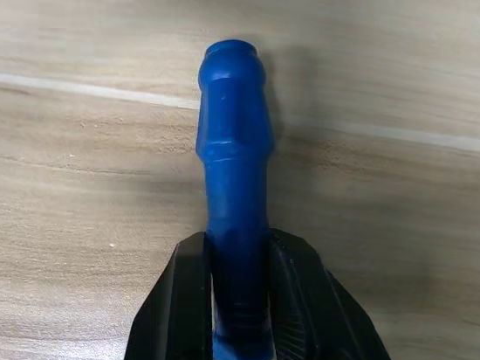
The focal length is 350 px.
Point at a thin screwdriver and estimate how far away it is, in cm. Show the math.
Pixel: (234, 183)
Edge pixels: (207, 229), (268, 229)
Span in the image = 268 − 207 = 61 px
True span ≈ 1.6 cm
Depth = focal length × true span ÷ span in the image = 350 × 1.6 ÷ 61 = 9.2 cm
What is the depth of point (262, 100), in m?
0.094
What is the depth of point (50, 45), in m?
0.117
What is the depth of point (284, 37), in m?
0.117
